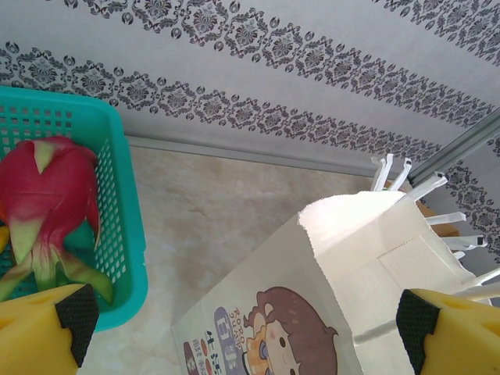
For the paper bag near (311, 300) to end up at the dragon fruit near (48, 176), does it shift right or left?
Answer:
left
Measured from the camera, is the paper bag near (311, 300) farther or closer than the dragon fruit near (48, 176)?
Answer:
closer
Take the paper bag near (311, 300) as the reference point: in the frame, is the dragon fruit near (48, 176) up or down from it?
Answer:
up
